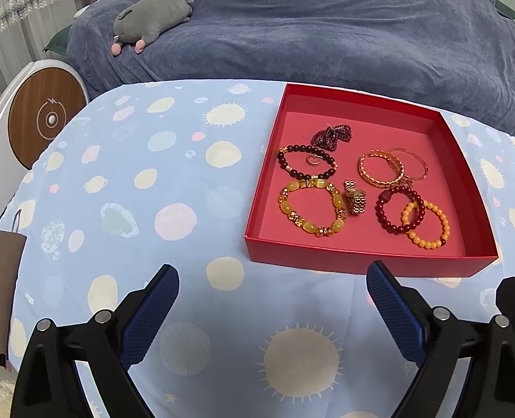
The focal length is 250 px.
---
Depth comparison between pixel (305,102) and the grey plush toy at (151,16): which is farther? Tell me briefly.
Looks like the grey plush toy at (151,16).
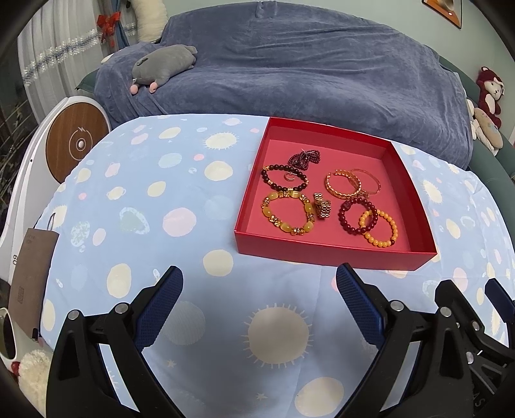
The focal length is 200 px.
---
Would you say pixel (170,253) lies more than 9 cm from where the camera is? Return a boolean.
True
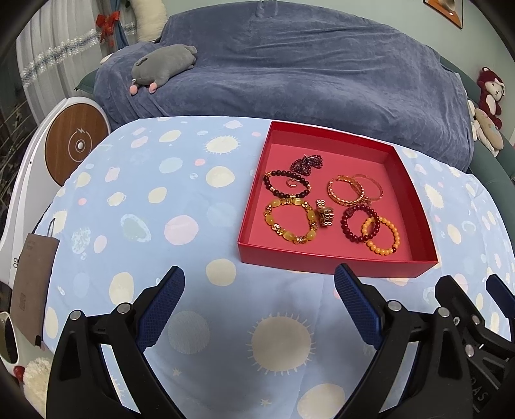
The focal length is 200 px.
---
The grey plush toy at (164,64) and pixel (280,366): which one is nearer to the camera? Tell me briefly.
Pixel (280,366).
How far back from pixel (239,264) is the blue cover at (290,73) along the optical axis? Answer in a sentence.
The blue cover at (290,73) sits 60.0 cm further back.
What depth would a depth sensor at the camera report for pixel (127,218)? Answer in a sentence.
I'd say 25.4 cm.
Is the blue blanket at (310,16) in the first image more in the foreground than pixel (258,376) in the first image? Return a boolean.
False
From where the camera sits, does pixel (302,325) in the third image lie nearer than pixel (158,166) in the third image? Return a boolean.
True
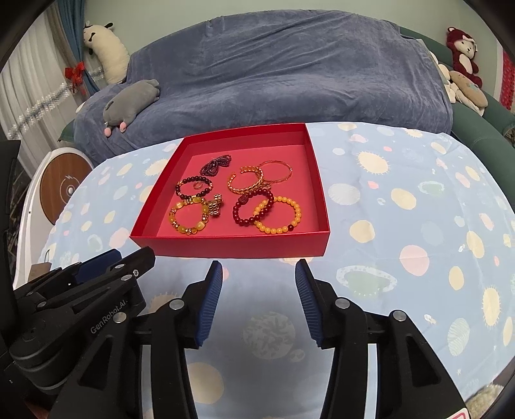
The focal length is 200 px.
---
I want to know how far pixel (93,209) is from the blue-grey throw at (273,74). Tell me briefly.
About 104.7 cm, straight-line.
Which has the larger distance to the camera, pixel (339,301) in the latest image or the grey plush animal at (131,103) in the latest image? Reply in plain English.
Farther: the grey plush animal at (131,103) in the latest image
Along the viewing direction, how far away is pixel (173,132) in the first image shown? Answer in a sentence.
The camera is 33.8 cm from pixel (173,132) in the first image shown.
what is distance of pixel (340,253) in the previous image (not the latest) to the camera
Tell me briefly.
Depth: 22.4 cm.
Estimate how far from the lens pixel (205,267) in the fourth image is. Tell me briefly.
Approximately 23.3 cm.
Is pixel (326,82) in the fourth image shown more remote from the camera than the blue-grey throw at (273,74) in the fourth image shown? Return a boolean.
False
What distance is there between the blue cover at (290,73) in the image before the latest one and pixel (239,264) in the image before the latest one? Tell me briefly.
Just about 97.3 cm.
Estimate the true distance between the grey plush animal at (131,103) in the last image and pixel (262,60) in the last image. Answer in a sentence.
The distance is about 79.6 cm.
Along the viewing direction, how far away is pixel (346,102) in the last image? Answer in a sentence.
The depth is 70.5 cm.
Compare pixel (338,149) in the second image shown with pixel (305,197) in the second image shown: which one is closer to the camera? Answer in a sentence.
Pixel (305,197) in the second image shown sits closer.
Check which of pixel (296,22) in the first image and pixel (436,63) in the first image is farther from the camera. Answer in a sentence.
I'd go with pixel (296,22) in the first image.
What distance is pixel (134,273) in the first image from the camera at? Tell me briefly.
Looks like 21.7 cm.
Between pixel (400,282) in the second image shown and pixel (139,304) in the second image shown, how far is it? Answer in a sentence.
It's about 26.6 cm.
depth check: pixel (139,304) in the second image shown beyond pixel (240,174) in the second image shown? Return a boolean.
False
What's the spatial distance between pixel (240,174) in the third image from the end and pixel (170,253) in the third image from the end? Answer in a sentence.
They're about 15.8 cm apart.
